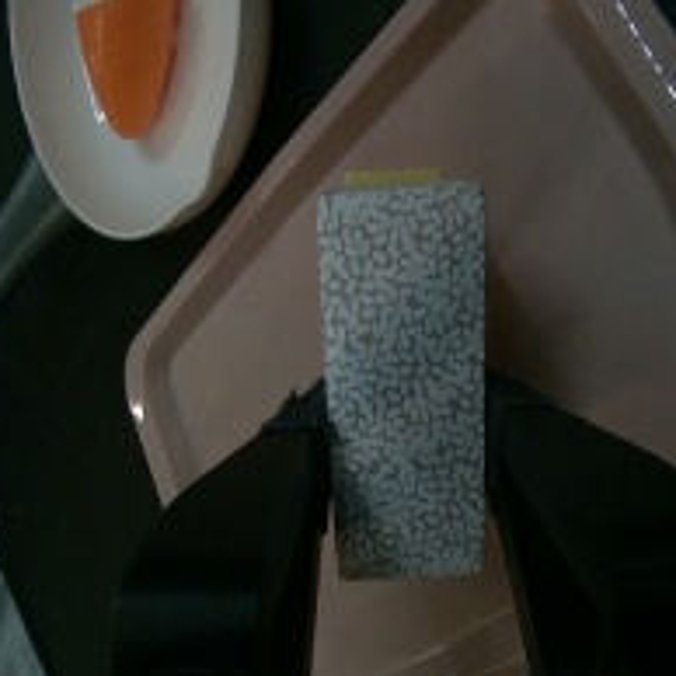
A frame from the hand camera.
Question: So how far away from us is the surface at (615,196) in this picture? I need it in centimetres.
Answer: 14.4 cm.

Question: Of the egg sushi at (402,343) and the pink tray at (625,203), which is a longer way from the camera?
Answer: The pink tray.

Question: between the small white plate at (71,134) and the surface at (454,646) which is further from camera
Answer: The small white plate at (71,134).

